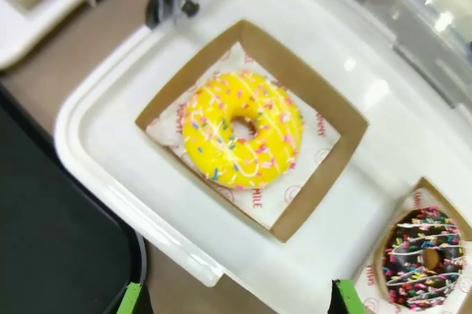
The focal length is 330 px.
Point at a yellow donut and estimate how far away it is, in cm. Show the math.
Pixel: (234, 162)
Edge pixels: (208, 81), (274, 177)
Span in pixels = √((274 - 208)² + (177 - 81)²) = 116 px
Actual span ≈ 8.8 cm
Depth = focal length · actual span / span in pixels = 330 · 8.8 / 116 = 25.0 cm
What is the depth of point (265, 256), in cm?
26.2
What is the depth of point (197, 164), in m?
0.24
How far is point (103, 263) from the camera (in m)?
0.24
